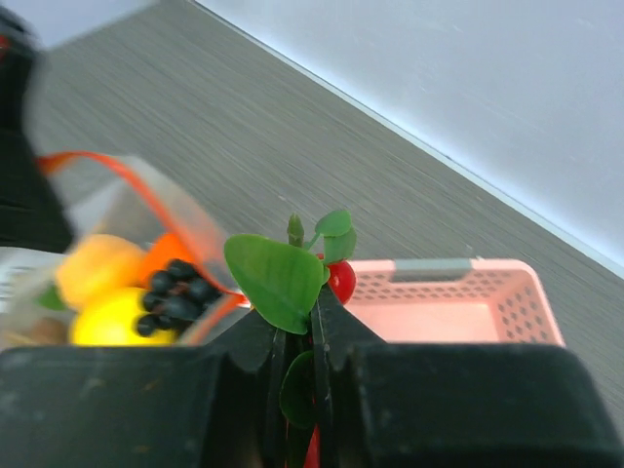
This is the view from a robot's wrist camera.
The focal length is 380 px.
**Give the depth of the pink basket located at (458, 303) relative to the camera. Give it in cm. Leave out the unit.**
43.8

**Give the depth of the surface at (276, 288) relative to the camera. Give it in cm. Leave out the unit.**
10.2

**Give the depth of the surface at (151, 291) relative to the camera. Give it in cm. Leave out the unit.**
31.5

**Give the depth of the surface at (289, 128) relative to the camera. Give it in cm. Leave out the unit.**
56.2

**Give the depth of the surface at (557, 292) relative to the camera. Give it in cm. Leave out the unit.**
46.3

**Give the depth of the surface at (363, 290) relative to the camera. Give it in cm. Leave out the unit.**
39.7

